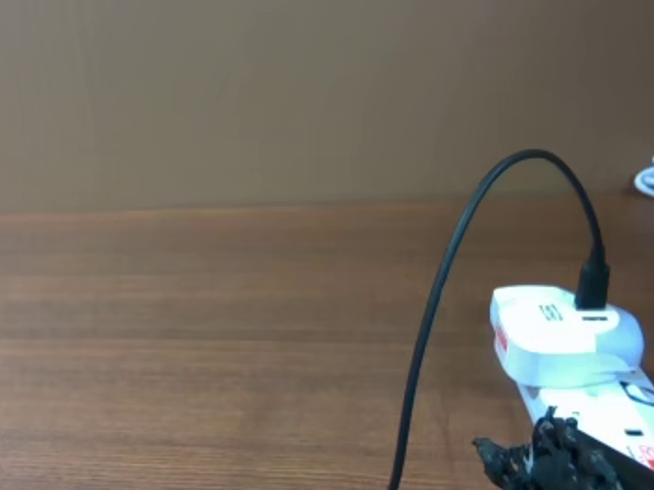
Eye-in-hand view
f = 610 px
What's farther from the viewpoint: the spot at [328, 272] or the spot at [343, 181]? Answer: The spot at [343, 181]
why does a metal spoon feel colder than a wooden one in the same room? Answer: metal conducts heat away from your hand faster than wood does.
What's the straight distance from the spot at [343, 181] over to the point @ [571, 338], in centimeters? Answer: 33.4 centimeters
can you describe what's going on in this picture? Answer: a brown wood-grain surface meets a plain tan backdrop, and a white device sits over on the right with a black cable plugged into its top. the cable arches up and runs down out of the bottom of the frame. there's also a dark, crumpled-looking thing in the bottom right corner and a bit of something white at the right edge.
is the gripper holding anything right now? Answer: not that i can see
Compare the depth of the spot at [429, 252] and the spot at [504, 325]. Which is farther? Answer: The spot at [429, 252]
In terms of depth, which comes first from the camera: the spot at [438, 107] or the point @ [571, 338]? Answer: The point @ [571, 338]
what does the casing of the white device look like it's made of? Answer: plastic, by the look of it
